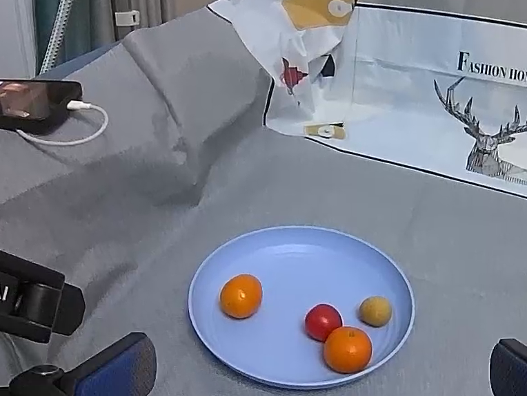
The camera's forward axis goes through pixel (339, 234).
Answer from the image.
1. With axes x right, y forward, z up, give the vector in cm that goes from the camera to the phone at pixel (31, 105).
(-26.2, 40.0, 10.2)
